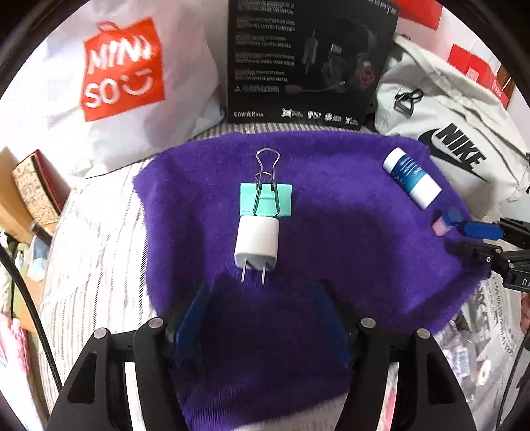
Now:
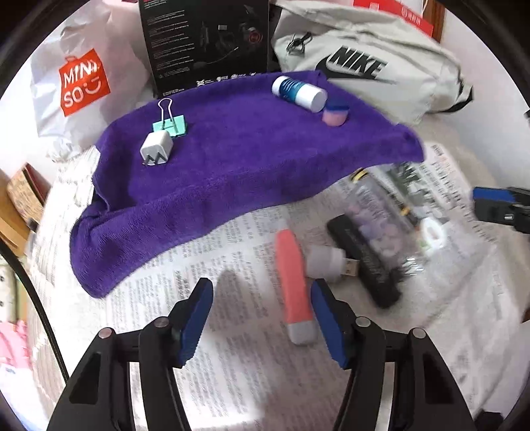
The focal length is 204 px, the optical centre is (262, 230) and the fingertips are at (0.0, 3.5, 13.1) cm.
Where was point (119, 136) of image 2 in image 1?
[178, 186]
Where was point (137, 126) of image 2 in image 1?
[206, 172]
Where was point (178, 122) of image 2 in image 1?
[282, 195]
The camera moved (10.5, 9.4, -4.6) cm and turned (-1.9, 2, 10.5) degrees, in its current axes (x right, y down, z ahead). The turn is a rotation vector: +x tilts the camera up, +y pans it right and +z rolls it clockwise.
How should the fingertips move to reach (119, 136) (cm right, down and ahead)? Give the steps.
Match in image 1: (178, 186)
Lens distortion: too large to triangulate
Depth by eye ≈ 19.5 cm
Right of the camera ≈ -18.6 cm
Down from the camera ≈ -12.1 cm
From the fingertips = (right, down, depth) - fingertips = (-18.6, -12.1, 19.5) - (0.0, 3.5, 13.1) = (-18.6, -15.6, 6.4) cm
Between the fingers? no
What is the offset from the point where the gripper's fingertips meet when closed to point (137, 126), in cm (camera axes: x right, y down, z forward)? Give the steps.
Match in image 1: (206, 172)
Lens distortion: too large to triangulate
Depth by eye ≈ 21.3 cm
Right of the camera ≈ -17.1 cm
Down from the camera ≈ -14.1 cm
From the fingertips = (right, down, depth) - fingertips = (-17.1, -14.1, 21.3) - (0.0, 3.5, 13.1) = (-17.1, -17.6, 8.2) cm
Between the fingers? no
